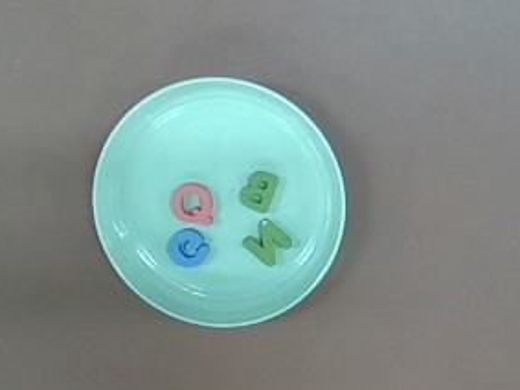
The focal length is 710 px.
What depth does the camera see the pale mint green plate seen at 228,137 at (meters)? 0.564 meters.
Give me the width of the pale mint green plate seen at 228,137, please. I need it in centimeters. Looks like 19.6 centimeters.
